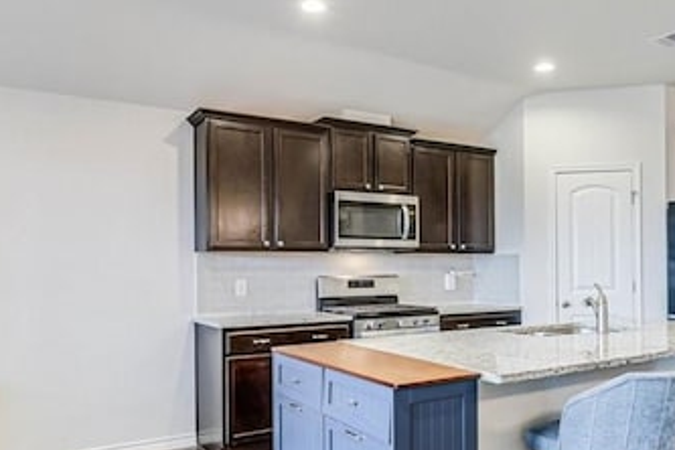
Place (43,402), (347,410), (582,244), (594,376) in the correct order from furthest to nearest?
(582,244), (43,402), (594,376), (347,410)

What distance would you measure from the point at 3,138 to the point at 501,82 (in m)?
3.49

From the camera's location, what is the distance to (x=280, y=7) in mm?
3791

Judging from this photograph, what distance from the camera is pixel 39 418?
432 centimetres

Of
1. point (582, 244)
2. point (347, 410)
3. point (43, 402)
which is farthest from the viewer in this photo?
point (582, 244)

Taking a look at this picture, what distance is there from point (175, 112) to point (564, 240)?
316 cm

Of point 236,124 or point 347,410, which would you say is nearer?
point 347,410

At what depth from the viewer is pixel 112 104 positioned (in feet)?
15.4

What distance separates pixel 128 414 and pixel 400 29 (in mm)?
3116

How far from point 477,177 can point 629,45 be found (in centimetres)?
184

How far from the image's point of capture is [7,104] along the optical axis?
441 centimetres

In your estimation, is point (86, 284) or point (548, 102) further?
point (548, 102)

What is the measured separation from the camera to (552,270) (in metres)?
5.26

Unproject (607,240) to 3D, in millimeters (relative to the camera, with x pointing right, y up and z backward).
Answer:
(2194, -122, -5094)

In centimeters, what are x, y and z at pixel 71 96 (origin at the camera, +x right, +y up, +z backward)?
(-169, 81, -458)

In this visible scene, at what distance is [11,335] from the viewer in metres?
4.29

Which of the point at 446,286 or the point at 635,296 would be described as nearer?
the point at 635,296

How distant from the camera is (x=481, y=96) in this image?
535cm

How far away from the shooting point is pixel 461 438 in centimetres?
209

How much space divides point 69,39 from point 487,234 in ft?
11.6

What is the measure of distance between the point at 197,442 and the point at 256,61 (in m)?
2.68

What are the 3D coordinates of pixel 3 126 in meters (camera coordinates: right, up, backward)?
(-2.04, 0.59, -4.40)

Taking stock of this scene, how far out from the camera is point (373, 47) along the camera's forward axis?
443 centimetres
